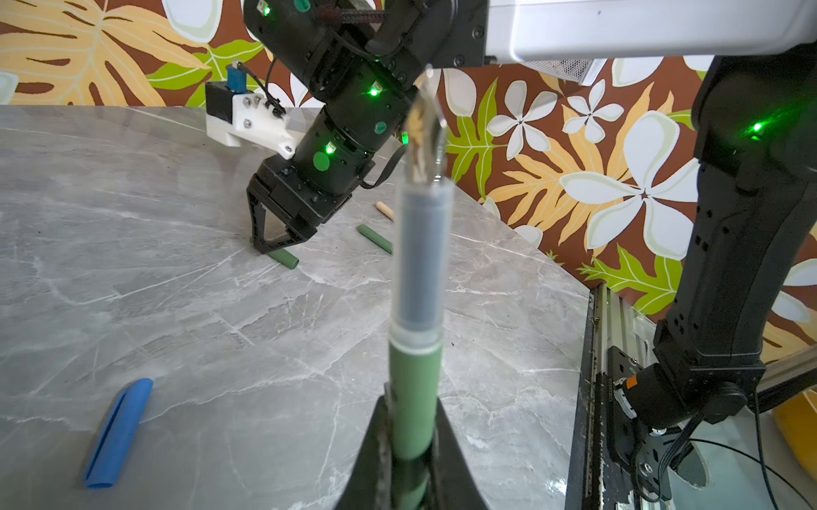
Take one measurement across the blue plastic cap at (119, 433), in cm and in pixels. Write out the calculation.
Physical size ≈ 2.3 cm
Endpoints: (100, 426), (133, 439)
Apparent size = √((133 − 100)² + (439 − 426)²) = 35 px
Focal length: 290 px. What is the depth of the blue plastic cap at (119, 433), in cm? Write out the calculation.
Distance = focal length × physical size ÷ apparent size = 290 × 2.3 ÷ 35 = 19.1 cm
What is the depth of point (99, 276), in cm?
24.4
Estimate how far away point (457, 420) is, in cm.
28.8
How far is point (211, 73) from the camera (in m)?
0.467
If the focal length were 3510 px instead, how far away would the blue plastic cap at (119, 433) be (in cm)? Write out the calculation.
Distance = focal length × physical size ÷ apparent size = 3510 × 2.3 ÷ 35 = 230.7 cm
